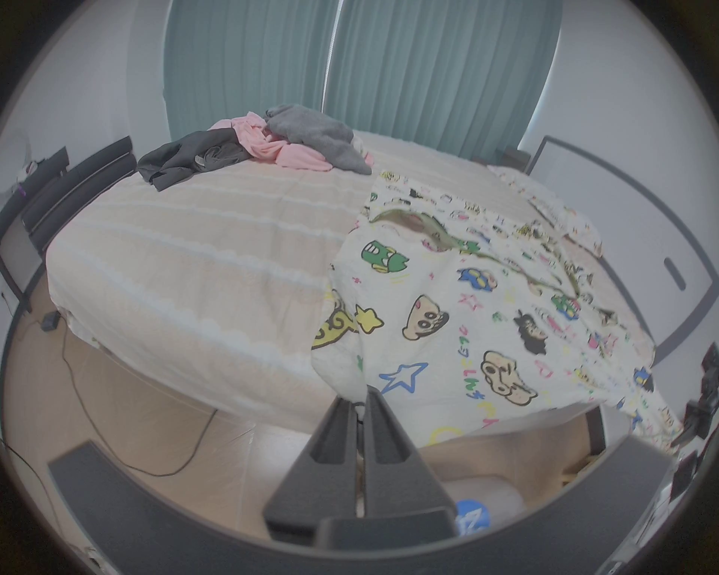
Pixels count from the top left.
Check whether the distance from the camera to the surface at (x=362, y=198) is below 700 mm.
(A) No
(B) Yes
(B) Yes
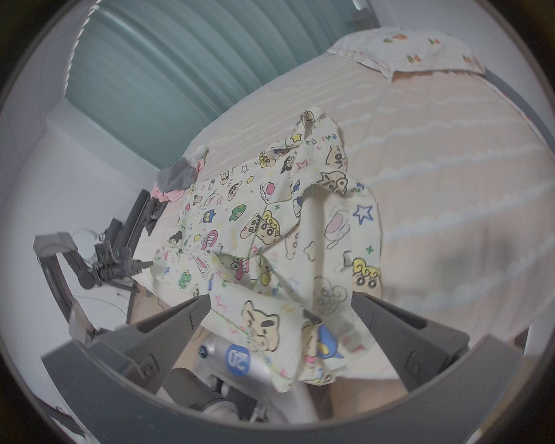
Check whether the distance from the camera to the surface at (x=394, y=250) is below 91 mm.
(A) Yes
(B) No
(B) No
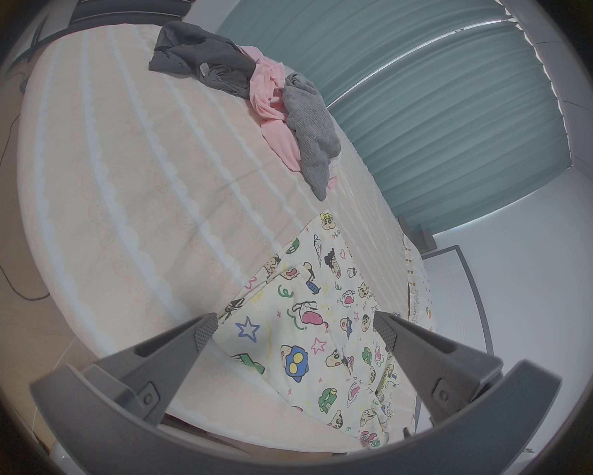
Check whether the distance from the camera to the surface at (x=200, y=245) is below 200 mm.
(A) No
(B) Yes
(B) Yes
